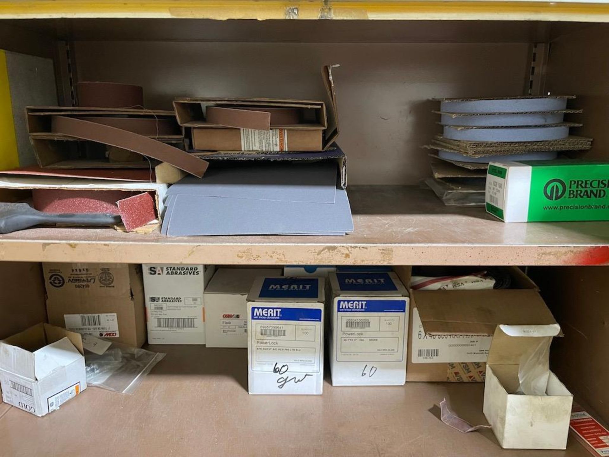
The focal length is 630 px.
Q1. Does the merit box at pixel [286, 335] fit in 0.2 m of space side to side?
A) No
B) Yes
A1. B)

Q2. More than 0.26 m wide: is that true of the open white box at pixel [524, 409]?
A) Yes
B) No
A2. B)

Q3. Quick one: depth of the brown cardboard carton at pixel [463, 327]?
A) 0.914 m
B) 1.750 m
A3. A)

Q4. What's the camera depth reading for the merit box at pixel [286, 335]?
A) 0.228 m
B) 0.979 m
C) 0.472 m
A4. B)

